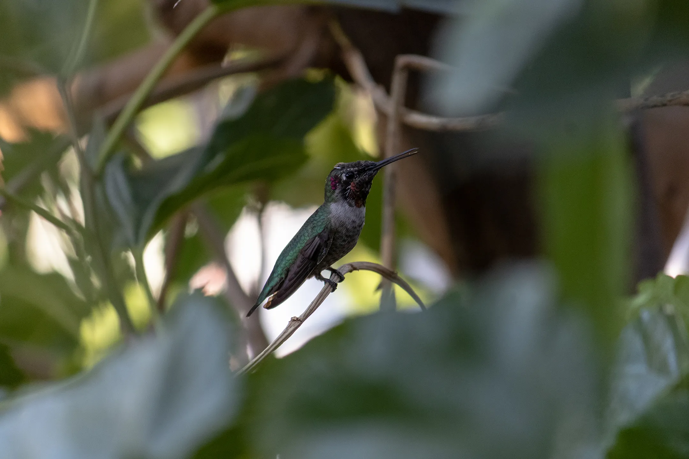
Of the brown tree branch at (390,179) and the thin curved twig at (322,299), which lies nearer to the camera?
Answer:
The thin curved twig
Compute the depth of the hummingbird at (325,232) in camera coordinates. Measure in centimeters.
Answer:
36.2 cm
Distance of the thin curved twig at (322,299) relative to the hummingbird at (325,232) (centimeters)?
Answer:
4.7 cm
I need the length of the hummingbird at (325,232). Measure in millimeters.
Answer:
96 mm
